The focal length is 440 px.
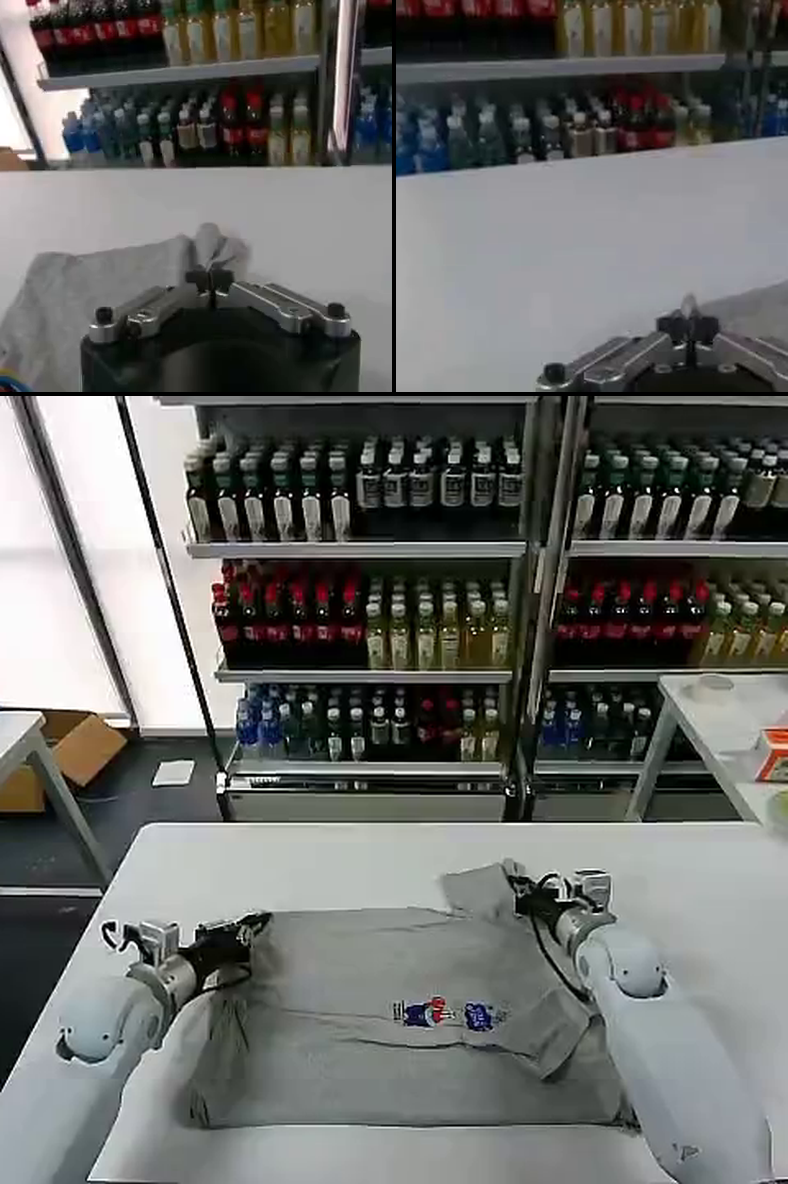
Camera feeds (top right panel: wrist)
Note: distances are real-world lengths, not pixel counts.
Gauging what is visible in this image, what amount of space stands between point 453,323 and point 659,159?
19.6 centimetres

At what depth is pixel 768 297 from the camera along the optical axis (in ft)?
0.697

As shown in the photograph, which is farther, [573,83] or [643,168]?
[573,83]

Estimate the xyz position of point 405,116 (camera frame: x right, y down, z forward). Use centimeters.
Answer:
(-41.5, -17.8, 108.2)

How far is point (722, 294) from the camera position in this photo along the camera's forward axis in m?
0.216

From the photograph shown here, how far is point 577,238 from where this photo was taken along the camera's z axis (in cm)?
26.1

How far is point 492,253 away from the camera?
25.3cm

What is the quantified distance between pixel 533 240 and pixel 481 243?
0.029 meters

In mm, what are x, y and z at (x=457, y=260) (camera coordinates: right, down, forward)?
(-71, 35, 248)

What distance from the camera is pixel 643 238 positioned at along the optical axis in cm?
25.8

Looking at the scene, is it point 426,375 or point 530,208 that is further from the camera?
point 530,208

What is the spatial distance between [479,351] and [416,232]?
0.337 ft

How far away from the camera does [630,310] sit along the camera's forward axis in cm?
21.0

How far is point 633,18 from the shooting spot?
0.980 m

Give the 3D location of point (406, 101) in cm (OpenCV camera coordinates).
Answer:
(-42.1, -21.7, 110.8)

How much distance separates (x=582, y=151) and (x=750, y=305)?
2.703ft

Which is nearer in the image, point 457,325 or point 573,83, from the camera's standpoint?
point 457,325

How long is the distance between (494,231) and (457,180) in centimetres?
7.1

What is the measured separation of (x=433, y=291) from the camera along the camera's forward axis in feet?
0.750

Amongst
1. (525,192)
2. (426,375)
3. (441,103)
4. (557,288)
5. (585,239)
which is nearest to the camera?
(426,375)

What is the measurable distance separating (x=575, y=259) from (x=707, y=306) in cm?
7.7

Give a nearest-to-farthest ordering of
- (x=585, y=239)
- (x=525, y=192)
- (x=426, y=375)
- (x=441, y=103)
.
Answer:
(x=426, y=375)
(x=585, y=239)
(x=525, y=192)
(x=441, y=103)

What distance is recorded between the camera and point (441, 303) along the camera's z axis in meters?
0.221
